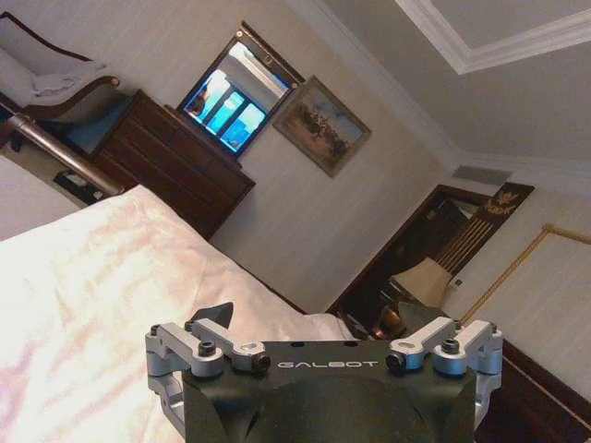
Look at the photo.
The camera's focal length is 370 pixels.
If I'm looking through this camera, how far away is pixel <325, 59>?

approximately 11.0 feet

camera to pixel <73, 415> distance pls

approximately 1.7 feet

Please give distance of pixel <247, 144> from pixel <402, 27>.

approximately 5.2 feet

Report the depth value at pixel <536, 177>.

approximately 9.1 feet

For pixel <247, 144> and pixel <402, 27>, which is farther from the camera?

pixel <247, 144>

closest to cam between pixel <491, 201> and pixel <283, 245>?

pixel <491, 201>

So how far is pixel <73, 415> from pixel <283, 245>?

approximately 10.4 feet

